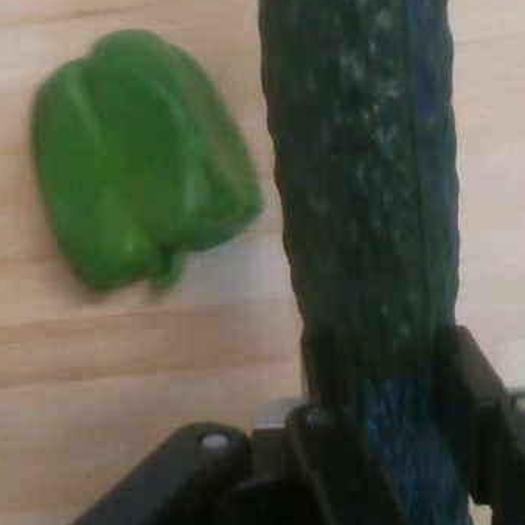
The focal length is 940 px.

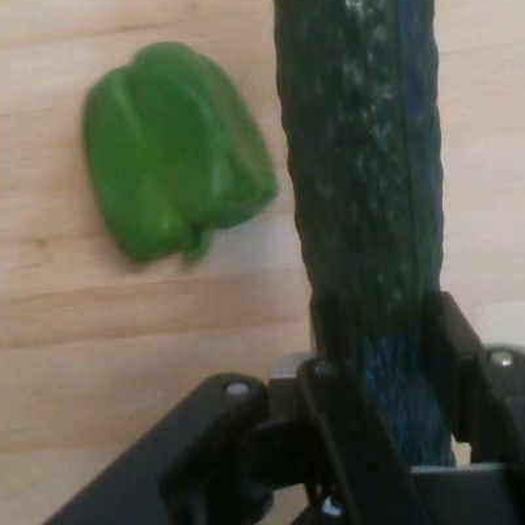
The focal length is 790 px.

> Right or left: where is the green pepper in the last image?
left
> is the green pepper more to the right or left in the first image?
left
